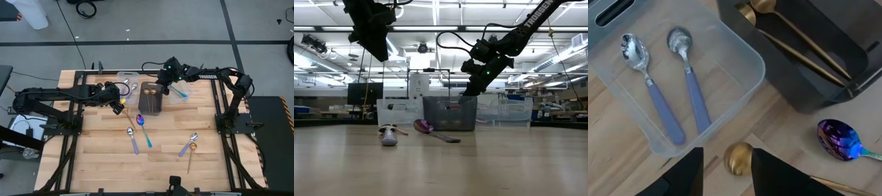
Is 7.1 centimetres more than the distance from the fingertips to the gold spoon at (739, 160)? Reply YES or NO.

NO

